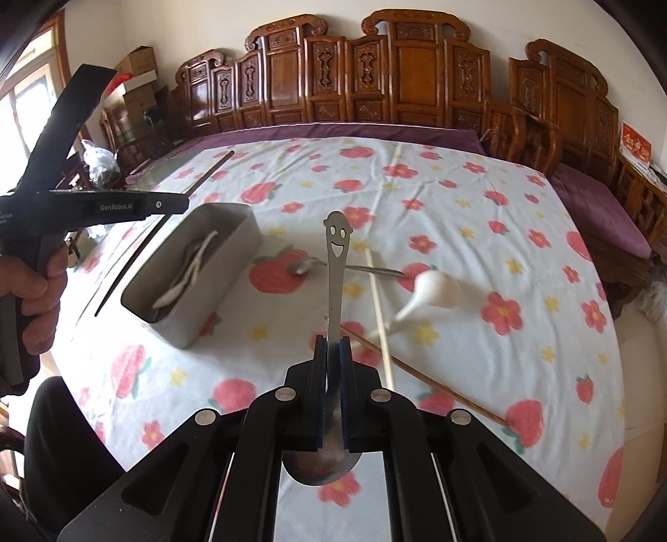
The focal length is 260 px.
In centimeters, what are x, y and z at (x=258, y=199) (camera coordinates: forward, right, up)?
(44.6, -13.7, 15.3)

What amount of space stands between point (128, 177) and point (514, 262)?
1.954 metres

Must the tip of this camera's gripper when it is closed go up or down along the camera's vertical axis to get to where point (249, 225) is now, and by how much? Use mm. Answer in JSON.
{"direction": "up", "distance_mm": 110}

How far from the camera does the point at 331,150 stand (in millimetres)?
562

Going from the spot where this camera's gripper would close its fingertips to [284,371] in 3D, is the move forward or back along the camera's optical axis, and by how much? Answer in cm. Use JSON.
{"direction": "forward", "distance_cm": 10.2}

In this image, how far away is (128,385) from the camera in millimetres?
224

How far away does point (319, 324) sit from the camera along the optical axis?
262 millimetres

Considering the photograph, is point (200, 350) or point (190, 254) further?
point (190, 254)

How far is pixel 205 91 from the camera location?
1.231 metres

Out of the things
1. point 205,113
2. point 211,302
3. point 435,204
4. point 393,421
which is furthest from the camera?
point 205,113

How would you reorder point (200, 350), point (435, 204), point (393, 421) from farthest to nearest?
point (435, 204), point (200, 350), point (393, 421)

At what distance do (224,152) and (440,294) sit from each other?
0.756 metres

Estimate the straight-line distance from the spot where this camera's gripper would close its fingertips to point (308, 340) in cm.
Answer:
12.7

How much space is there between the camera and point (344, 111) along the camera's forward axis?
109.0 centimetres

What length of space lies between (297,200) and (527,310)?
386 millimetres

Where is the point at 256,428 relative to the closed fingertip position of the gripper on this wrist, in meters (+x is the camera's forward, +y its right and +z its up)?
(-0.071, -0.021, -0.003)

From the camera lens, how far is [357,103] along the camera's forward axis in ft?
3.430

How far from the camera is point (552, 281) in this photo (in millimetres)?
253

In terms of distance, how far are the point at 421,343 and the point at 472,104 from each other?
119.4 centimetres

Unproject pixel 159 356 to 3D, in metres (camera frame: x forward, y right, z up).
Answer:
(0.250, -0.209, -0.091)

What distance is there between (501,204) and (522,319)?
0.242m

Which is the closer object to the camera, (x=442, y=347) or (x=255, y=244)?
(x=442, y=347)

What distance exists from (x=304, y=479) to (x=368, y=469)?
0.129m

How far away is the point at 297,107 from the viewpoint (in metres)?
1.151

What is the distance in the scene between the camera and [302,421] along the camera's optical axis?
68mm

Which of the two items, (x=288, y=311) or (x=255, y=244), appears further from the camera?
(x=255, y=244)

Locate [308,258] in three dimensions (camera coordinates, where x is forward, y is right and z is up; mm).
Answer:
(322, -30, 29)
